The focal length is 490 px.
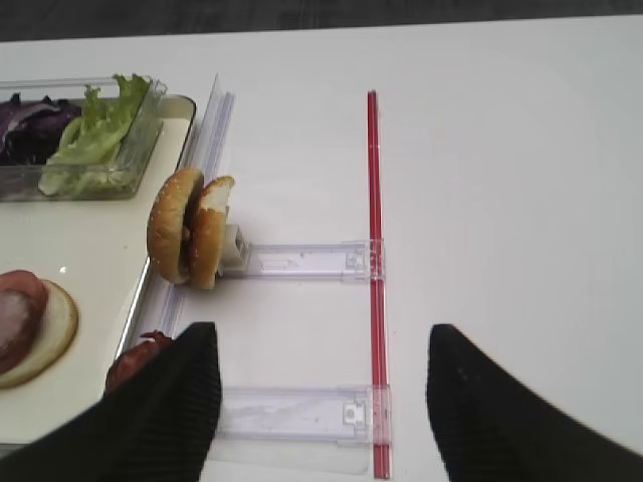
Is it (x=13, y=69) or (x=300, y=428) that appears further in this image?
(x=13, y=69)

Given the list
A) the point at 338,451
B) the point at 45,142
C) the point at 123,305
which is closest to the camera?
the point at 338,451

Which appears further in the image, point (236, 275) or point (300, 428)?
point (236, 275)

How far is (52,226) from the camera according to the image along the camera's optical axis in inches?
17.90

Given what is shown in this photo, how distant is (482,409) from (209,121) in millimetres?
496

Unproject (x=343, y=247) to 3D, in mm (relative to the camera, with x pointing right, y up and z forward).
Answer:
(16, -19, 420)

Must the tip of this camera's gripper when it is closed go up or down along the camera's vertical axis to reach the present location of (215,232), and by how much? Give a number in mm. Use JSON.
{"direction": "up", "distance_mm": 28}

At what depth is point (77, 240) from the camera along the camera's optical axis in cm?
44.2

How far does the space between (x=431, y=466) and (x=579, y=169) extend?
30.0 centimetres

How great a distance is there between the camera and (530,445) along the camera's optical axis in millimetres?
70

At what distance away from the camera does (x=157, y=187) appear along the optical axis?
1.561 ft

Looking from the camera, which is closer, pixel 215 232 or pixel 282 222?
pixel 215 232

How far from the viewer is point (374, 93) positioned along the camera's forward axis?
0.544 metres

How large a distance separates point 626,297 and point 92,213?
1.497 ft

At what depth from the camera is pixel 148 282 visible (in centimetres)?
39.9

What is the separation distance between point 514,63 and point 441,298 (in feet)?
1.065

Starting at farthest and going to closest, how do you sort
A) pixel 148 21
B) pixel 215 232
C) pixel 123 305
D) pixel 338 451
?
pixel 148 21 > pixel 123 305 > pixel 215 232 > pixel 338 451

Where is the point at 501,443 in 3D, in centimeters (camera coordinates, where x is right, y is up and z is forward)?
(2.7, -3.3, 7.6)

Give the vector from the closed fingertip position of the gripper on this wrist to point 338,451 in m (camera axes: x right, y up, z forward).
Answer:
(0.009, -0.113, 0.201)

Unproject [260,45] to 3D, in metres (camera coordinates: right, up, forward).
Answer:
(-0.080, 0.227, 0.621)

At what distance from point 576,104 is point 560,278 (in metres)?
0.220

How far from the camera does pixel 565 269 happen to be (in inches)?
15.40

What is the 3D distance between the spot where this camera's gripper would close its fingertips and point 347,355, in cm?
24.8

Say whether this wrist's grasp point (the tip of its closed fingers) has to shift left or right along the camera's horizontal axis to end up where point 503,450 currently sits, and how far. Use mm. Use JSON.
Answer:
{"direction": "right", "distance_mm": 27}

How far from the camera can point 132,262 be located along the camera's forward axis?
0.423 meters

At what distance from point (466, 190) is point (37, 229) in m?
0.394

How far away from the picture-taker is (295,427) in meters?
0.331
